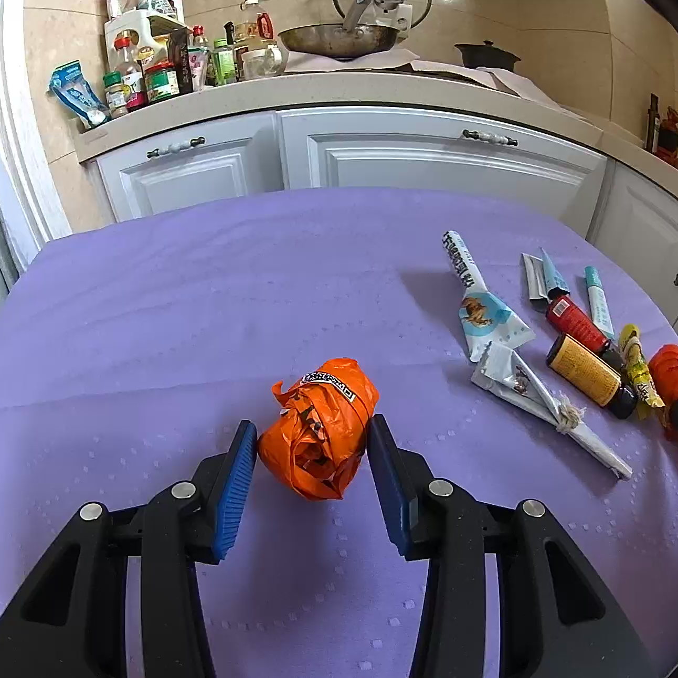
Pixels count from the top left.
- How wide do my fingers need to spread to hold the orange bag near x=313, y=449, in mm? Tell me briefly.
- Looks like 30 millimetres.
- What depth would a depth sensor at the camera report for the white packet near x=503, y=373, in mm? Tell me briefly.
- 144 millimetres, roughly.
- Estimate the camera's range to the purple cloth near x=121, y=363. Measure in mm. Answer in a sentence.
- It's 192 millimetres away.
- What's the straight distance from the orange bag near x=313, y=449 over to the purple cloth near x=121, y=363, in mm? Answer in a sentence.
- My estimate is 157 millimetres.
